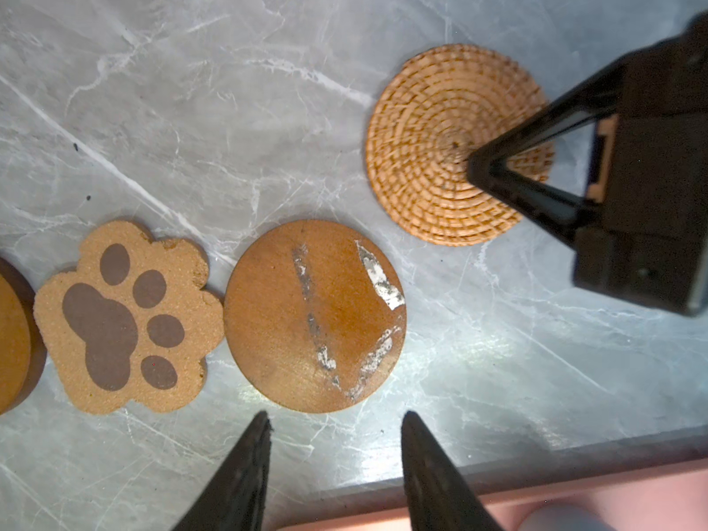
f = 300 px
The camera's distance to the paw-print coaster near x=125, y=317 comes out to 18.1cm.
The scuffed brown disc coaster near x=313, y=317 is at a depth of 17.6cm.
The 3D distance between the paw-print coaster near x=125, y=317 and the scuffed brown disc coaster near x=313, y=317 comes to 12.1cm.
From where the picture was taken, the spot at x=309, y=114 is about 17.9cm away.
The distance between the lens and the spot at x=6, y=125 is 18.0cm.
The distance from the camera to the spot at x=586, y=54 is 17.8cm.
